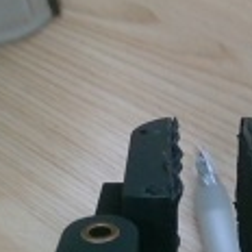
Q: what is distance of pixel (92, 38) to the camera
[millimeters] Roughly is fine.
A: 195 mm
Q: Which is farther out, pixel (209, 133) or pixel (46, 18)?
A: pixel (46, 18)
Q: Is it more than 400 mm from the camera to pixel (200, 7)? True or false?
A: false
